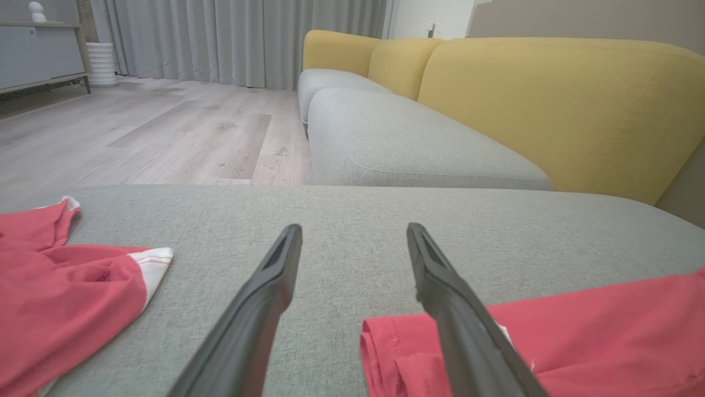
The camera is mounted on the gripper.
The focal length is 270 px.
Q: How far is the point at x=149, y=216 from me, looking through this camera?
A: 0.263 metres.
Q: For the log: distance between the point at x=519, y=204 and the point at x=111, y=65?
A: 3.334 metres.
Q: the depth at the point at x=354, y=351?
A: 0.162 metres.
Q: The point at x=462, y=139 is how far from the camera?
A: 0.728 metres.
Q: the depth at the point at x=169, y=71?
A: 2.975 metres.
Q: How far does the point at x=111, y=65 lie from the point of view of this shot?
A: 2.301 metres.
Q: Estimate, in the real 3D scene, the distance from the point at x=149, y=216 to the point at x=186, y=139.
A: 1.445 metres.
